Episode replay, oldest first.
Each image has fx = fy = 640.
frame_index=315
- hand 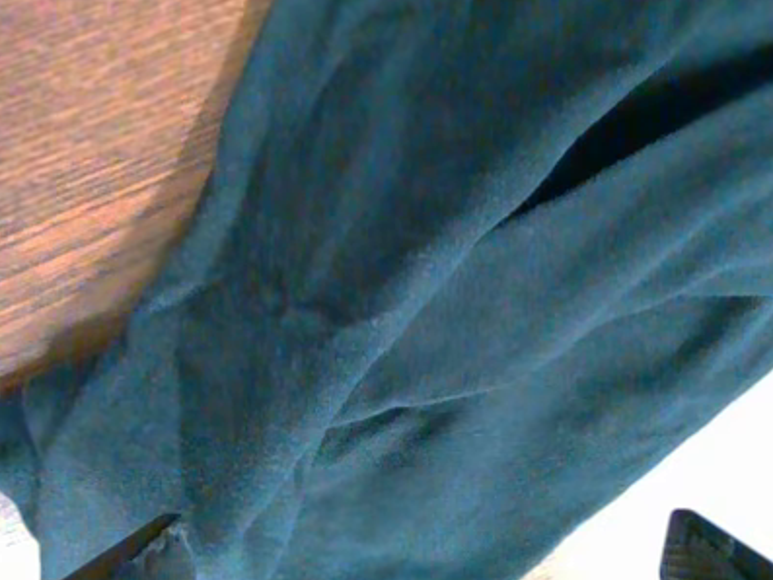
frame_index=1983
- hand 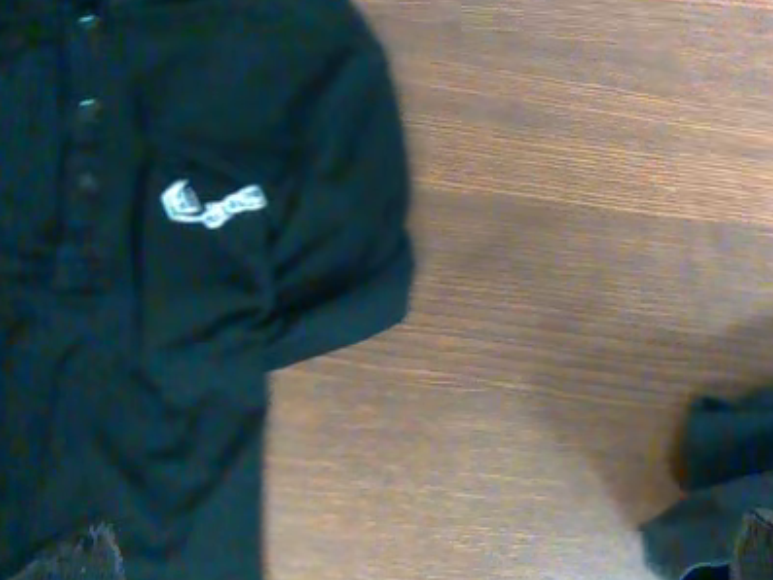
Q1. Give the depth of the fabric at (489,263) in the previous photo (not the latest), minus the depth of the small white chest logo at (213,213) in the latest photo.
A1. -11.8cm.

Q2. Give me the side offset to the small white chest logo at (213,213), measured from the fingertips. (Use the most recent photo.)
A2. Left by 10.7cm.

